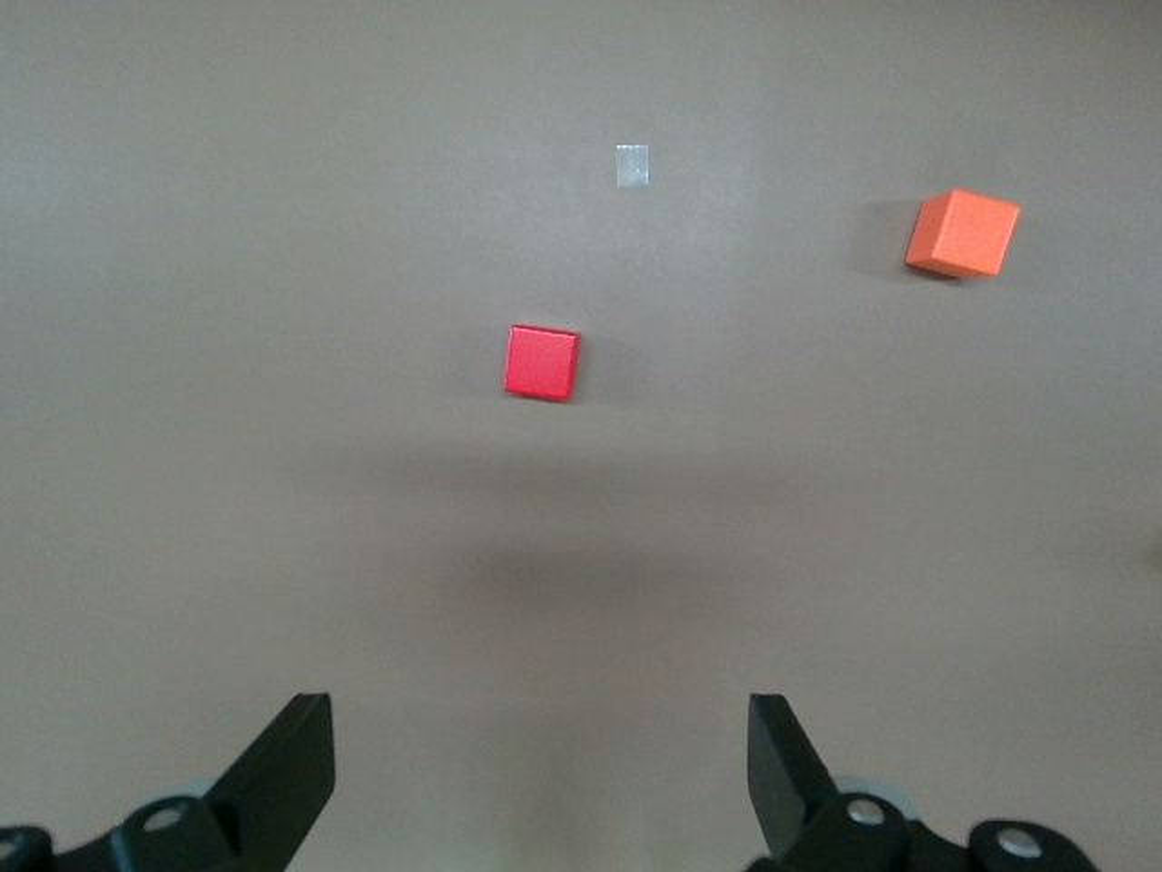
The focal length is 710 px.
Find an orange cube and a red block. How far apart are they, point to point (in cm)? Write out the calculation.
Orange cube: at (963, 235), depth ≈ 48.9 cm
Red block: at (541, 353), depth ≈ 51.4 cm
Gap across the image ≈ 30.7 cm
Depth gap = 51.4 - 48.9 = 2.5 cm
Distance = √(gap across the image² + depth gap²) = √(30.7² + 2.5²) = 30.8 cm
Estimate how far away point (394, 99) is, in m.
0.524
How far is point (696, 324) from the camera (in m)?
0.550
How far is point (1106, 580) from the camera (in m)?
0.580
